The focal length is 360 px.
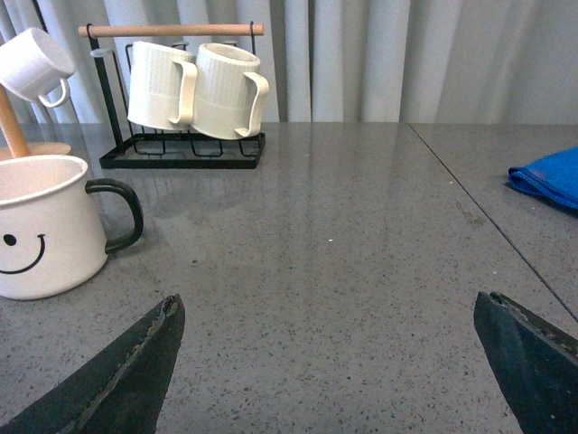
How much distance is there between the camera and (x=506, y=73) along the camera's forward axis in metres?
0.70

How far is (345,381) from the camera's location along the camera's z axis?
21.3 centimetres

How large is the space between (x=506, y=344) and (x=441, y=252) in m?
0.25

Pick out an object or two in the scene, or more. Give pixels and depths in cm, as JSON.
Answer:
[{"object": "cup", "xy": [45, 227], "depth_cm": 24.5}, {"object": "blue cloth", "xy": [551, 176], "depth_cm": 40.1}]

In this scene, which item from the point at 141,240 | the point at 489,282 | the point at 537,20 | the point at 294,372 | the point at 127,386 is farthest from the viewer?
the point at 537,20

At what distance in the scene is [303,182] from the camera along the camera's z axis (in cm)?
46.3

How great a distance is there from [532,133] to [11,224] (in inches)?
29.76

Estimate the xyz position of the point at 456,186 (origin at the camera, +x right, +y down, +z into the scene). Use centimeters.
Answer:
(20.8, -4.3, 44.6)

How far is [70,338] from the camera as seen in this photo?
0.24 meters

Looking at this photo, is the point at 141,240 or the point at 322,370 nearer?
the point at 322,370

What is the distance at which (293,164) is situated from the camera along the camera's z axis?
20.44 inches

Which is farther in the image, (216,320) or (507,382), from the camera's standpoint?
(216,320)

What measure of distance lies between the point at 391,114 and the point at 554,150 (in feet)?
0.94

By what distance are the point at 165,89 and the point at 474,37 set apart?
0.57 meters

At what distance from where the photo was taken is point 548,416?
7.5 centimetres

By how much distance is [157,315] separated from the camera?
89mm

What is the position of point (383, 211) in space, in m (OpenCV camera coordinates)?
(0.102, -0.011, 0.392)

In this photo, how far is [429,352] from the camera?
22.9 centimetres
